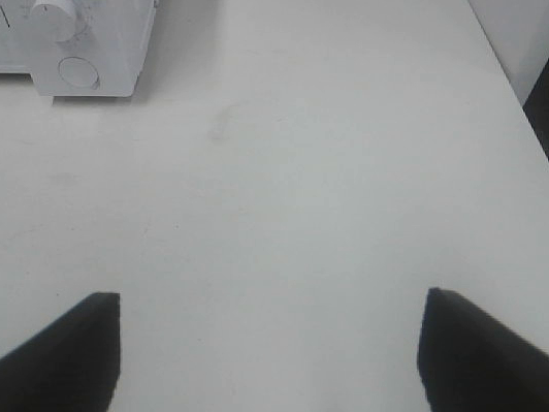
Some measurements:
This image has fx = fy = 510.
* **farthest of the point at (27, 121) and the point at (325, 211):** point at (27, 121)
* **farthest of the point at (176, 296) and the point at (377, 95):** point at (377, 95)
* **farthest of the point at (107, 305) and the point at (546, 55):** point at (546, 55)
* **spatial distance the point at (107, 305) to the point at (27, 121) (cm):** 46.0
